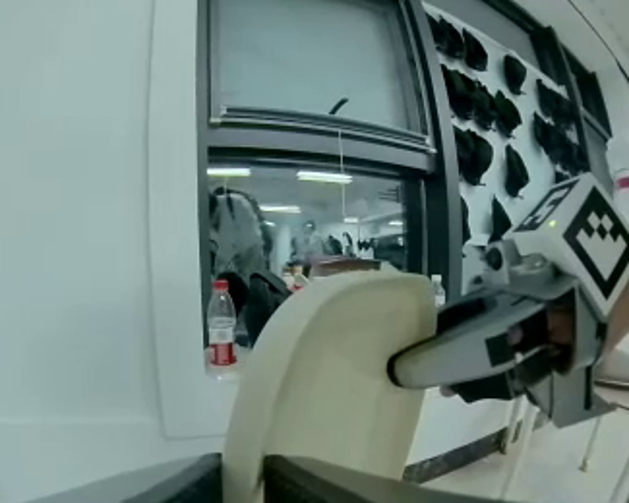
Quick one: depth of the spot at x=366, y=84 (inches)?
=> Estimated at 46.8 in.
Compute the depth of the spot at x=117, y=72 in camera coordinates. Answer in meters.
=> The depth is 0.485 m.
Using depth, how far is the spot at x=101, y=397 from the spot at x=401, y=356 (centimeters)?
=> approx 56.6 cm
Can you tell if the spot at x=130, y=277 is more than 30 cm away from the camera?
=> yes
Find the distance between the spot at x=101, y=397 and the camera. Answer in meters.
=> 0.421 m or so.
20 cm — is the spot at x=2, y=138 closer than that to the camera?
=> no
